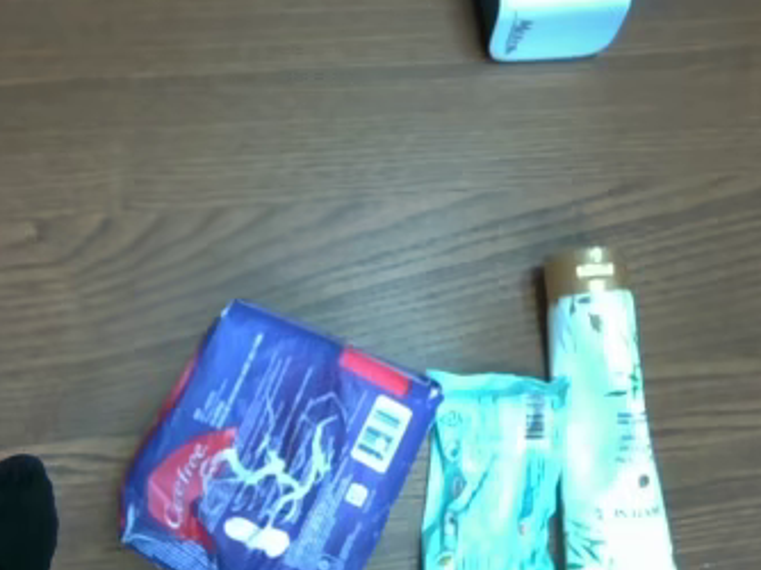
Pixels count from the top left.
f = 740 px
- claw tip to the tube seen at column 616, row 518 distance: 33.0 centimeters
